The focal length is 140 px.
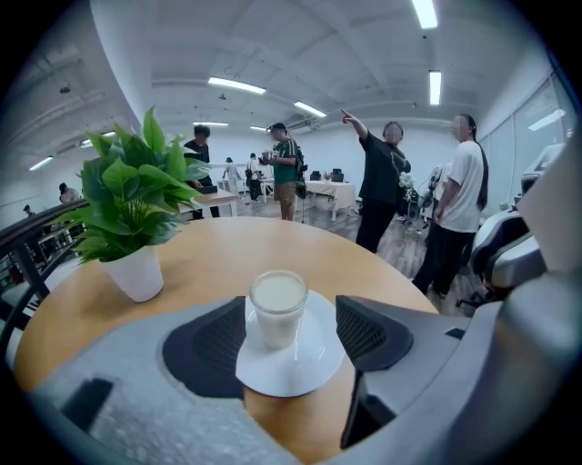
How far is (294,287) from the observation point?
0.120 metres

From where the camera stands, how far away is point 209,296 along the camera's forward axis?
0.666 feet

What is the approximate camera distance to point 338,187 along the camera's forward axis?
250.0 centimetres

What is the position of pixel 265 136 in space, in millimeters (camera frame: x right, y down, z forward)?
(-1214, -4341, 5611)

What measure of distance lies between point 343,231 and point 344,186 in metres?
0.906

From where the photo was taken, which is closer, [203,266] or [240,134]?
[203,266]

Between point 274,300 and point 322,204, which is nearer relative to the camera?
point 274,300

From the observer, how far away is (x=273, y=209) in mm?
3749

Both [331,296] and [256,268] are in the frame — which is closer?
[331,296]

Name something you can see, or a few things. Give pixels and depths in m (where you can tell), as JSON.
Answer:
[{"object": "cup", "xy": [277, 309], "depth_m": 0.102}, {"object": "dish", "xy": [304, 367]}]

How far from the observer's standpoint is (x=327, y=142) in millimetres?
4740

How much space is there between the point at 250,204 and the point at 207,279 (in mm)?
4275

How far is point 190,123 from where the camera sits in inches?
143.52

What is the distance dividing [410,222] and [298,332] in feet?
12.368

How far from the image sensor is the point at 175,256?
11.73 inches

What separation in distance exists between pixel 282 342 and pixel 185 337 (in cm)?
12.5

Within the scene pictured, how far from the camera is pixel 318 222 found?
9.257 ft

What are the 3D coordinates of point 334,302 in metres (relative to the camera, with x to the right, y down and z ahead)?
(0.070, 0.119, 0.202)
